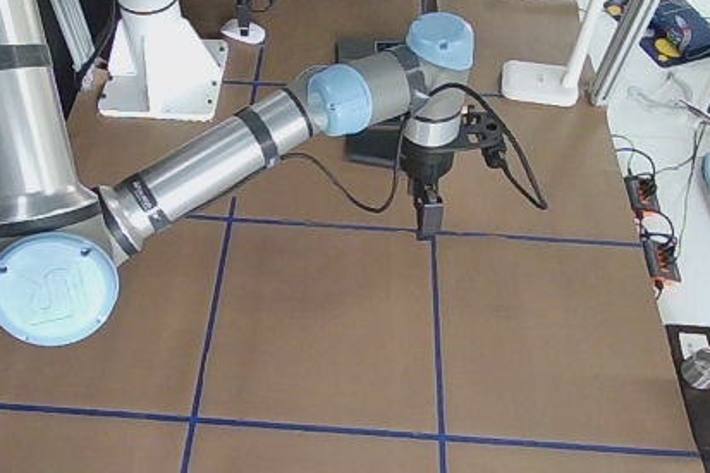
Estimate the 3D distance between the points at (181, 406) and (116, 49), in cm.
83.4
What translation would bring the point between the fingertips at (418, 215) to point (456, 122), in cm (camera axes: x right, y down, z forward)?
1.8, -10.8, -17.3
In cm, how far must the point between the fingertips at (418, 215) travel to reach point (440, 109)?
23.8
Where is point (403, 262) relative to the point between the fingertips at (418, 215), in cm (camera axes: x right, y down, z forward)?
0.9, 7.8, 23.3
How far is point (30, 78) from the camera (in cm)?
58.4
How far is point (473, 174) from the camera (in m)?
1.32
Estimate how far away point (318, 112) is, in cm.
73.1
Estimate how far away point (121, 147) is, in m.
1.37
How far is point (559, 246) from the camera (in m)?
1.22
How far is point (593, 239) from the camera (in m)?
1.23
